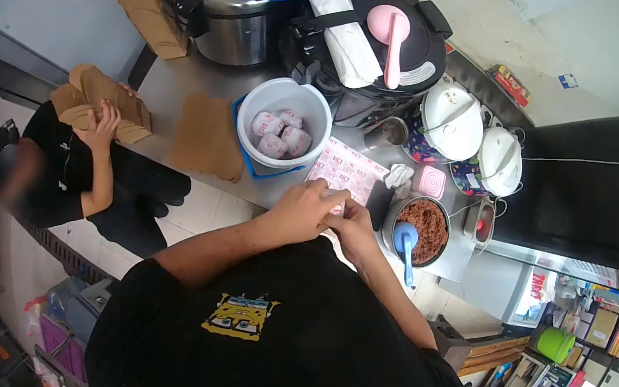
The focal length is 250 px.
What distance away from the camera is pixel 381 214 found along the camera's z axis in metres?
0.859

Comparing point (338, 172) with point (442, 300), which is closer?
point (338, 172)

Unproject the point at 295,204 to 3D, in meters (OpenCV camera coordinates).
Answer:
(-0.023, 0.018, 0.422)

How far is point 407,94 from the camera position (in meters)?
0.581

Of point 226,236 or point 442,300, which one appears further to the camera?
point 442,300

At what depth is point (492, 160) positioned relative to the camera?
0.673m

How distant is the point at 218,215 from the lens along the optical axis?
1.475m

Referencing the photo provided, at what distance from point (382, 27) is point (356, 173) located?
1.609 feet

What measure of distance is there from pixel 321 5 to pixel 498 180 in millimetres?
754

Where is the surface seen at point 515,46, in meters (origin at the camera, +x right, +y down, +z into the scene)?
(0.672, -0.508, 0.517)

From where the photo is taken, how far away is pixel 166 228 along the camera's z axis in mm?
1403

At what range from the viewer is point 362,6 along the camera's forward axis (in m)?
0.433

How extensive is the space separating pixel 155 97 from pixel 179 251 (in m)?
0.613

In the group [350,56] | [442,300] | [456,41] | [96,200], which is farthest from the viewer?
[442,300]

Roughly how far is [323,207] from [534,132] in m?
1.057

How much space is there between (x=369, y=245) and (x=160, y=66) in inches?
34.49

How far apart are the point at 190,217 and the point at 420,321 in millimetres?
1413

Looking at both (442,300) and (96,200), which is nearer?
(96,200)

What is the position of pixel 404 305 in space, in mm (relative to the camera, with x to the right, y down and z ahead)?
(178, 209, 416)

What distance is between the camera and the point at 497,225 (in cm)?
82.5

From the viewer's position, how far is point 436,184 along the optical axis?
2.626 ft

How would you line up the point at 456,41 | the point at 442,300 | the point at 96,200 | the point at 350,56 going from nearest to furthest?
1. the point at 350,56
2. the point at 96,200
3. the point at 456,41
4. the point at 442,300

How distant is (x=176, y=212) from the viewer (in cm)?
141.0
